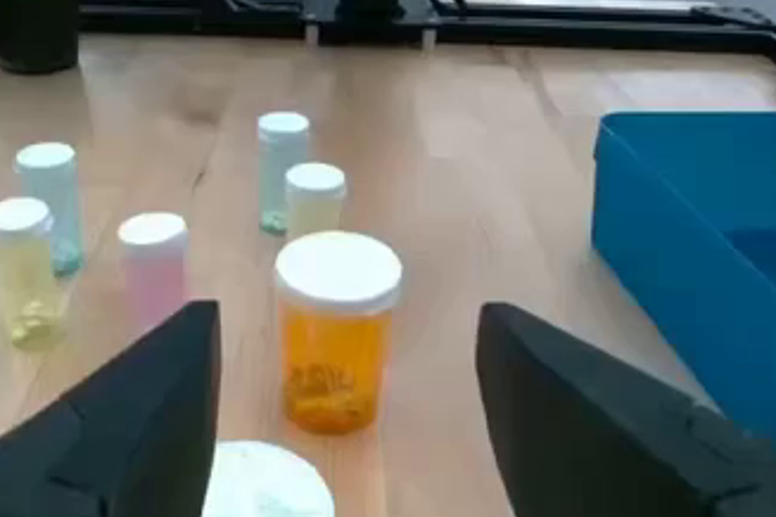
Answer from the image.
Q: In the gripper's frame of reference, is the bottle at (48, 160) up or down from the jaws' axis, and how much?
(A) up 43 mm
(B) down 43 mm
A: (B) down 43 mm
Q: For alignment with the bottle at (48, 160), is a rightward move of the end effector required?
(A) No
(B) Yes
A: (A) No
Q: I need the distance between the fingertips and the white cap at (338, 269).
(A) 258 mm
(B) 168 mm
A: (B) 168 mm
